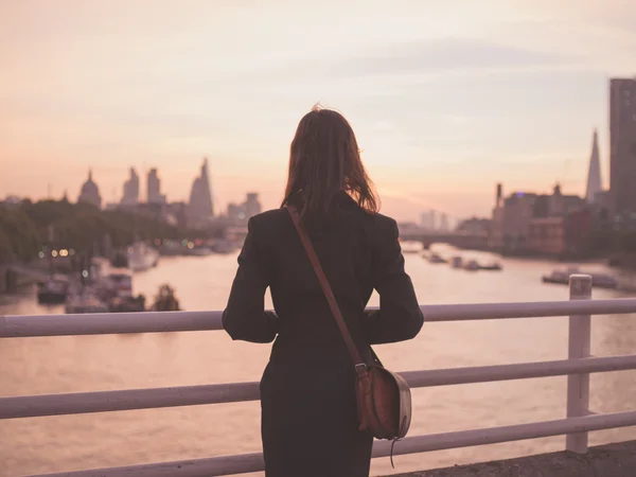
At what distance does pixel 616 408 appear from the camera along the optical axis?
3712 cm

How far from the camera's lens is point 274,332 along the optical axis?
9.34ft

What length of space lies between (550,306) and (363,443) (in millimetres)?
2146

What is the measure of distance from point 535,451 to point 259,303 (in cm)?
3420

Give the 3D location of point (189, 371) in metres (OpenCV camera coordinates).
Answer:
(-7.20, 7.44, 45.03)

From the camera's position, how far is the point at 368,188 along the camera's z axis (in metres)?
2.87

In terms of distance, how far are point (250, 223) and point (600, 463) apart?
329cm

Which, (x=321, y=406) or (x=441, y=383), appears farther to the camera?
(x=441, y=383)

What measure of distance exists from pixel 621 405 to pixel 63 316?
1535 inches

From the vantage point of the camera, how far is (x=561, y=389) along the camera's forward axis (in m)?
45.7

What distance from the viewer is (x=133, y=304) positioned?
239ft

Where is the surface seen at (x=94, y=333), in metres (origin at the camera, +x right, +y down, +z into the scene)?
(-0.99, 0.42, 3.56)

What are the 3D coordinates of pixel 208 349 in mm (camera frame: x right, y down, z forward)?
(-7257, 7327, 53281)

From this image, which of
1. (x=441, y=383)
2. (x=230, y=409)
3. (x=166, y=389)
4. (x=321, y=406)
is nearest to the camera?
(x=321, y=406)

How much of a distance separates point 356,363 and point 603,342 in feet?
172

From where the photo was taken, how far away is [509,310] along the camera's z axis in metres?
4.46

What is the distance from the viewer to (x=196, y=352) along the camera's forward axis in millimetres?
52188

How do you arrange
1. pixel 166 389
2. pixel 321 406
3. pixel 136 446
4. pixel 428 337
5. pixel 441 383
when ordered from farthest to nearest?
1. pixel 428 337
2. pixel 136 446
3. pixel 441 383
4. pixel 166 389
5. pixel 321 406

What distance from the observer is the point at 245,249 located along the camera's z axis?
2803mm

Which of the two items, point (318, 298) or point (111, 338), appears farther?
point (111, 338)

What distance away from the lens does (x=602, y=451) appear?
521 centimetres

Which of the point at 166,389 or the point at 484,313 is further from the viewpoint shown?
the point at 484,313

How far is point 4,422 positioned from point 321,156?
151 feet
